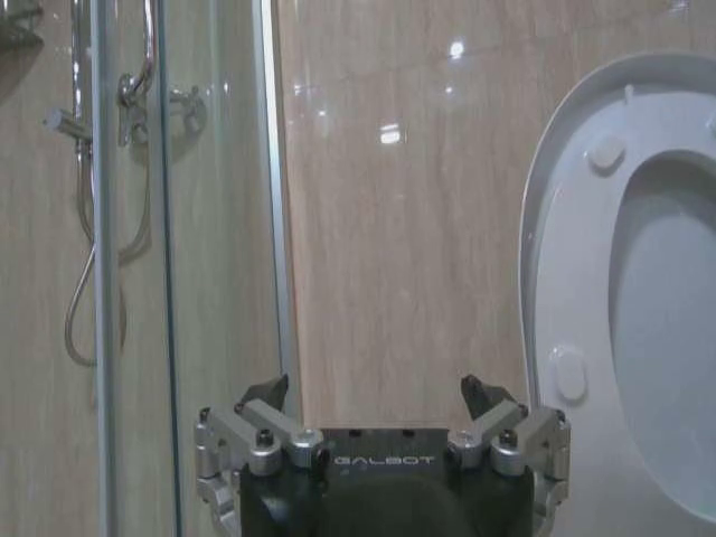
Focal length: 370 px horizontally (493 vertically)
Judging from the image, how far is the spot at (218, 186) from the spot at (68, 121)? Use mm. Answer in JSON.
Answer: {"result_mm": 484}
How far into the scene is the spot at (64, 208), counting from the camera? Use mm. Answer in JSON.
Answer: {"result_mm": 916}
Which one is more in the foreground, the spot at (340, 303) or the spot at (123, 205)? Answer in JSON.
Answer: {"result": "spot at (123, 205)"}
what's the real distance the spot at (294, 137) to the spot at (340, 303)
Use mm. Answer in JSON.
Answer: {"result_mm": 307}
Looking at this photo, what's the depth of the spot at (294, 137)? Use mm. Answer in JSON.
Answer: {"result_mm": 843}
Which is farther from the spot the photo was taken from, the spot at (218, 186) or the spot at (457, 182)? Answer in JSON.
Answer: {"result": "spot at (457, 182)"}
Depth estimate for the spot at (68, 121), please. Use mm. Answer in JSON.
Answer: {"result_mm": 817}
